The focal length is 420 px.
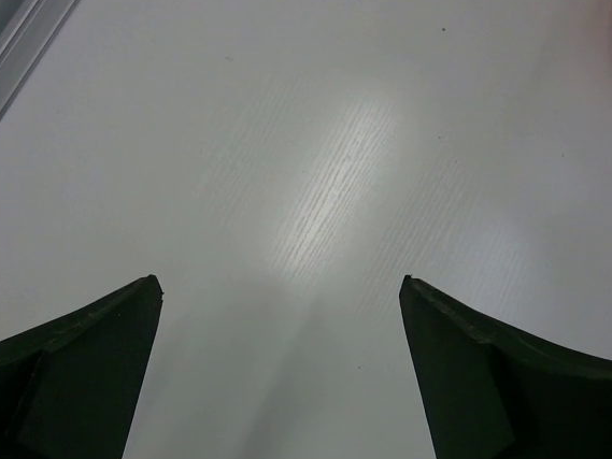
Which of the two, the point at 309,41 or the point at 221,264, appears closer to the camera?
the point at 221,264

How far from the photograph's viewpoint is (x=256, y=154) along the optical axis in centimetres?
37.3

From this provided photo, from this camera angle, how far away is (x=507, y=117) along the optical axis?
39.6 cm

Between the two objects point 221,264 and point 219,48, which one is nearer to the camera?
point 221,264

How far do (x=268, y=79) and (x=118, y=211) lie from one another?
17.7 centimetres

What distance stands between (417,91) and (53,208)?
1.113ft

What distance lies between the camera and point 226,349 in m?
0.349

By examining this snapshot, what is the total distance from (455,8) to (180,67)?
26.6 cm

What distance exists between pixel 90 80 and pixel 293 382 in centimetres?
31.8

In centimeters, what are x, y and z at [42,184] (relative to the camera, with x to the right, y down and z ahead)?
(-22.6, -3.9, 35.5)

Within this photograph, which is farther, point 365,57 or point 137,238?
point 365,57

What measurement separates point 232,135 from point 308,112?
0.233 ft

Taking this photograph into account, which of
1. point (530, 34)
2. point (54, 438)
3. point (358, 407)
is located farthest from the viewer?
point (530, 34)

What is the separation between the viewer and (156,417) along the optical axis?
33.8 cm

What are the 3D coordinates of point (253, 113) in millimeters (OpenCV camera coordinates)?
(-47, -104, 377)

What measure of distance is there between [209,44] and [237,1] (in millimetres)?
50

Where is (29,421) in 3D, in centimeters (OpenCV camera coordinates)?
(-5.1, 3.6, 7.6)

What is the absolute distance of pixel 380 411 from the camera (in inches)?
13.88

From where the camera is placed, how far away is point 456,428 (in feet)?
0.327

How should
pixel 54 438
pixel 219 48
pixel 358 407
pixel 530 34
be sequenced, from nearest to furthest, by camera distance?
pixel 54 438, pixel 358 407, pixel 219 48, pixel 530 34

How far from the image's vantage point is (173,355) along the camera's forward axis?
34.6cm

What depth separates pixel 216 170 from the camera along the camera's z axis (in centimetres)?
36.8

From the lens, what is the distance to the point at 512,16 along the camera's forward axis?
1.343ft
